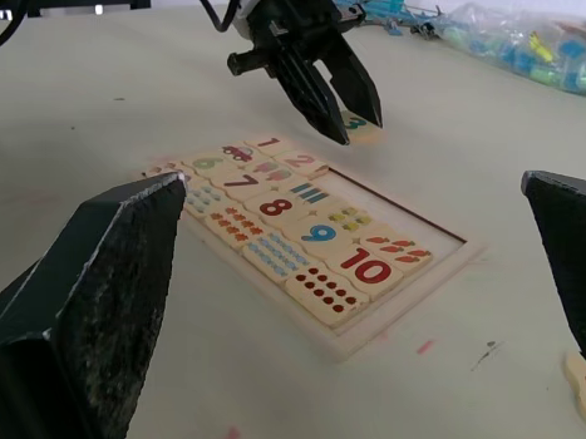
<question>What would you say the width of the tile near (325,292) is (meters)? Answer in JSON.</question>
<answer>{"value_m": 0.036}</answer>
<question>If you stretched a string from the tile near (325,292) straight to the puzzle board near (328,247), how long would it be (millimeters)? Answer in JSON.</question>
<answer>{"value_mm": 36}</answer>
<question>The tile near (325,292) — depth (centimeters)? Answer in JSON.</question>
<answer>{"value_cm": 24.1}</answer>
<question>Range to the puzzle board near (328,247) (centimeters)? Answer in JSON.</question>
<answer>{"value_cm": 27.3}</answer>
